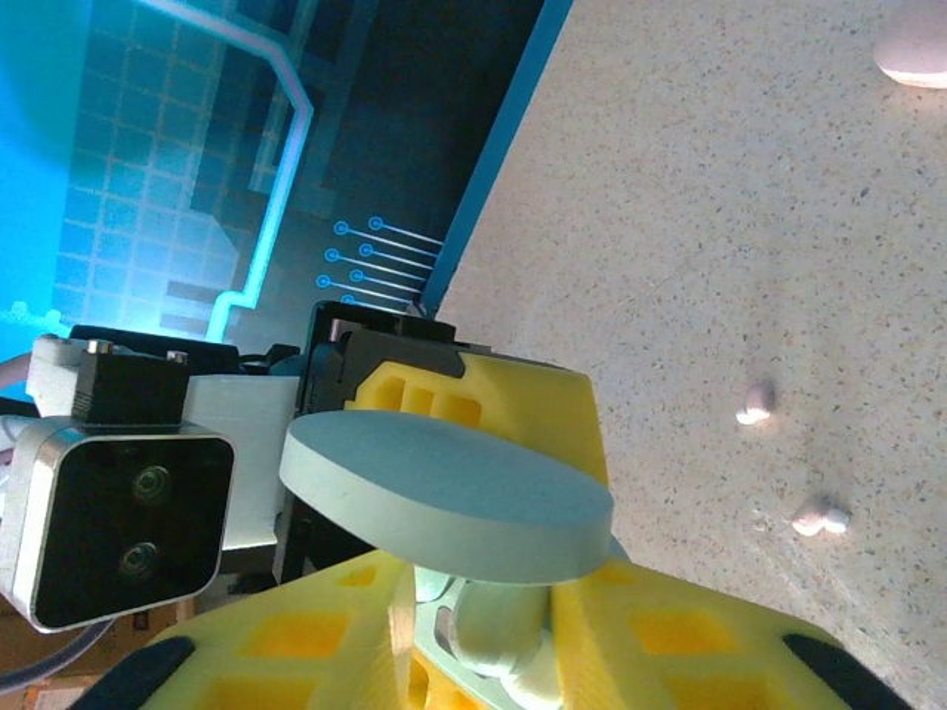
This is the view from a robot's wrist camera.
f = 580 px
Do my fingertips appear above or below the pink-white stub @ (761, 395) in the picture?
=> Below.
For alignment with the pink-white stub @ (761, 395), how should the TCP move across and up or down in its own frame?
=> 17.1cm right and 10.2cm down.
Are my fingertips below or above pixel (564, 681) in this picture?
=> Above.
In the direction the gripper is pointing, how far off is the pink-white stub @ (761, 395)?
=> About 23.8cm.
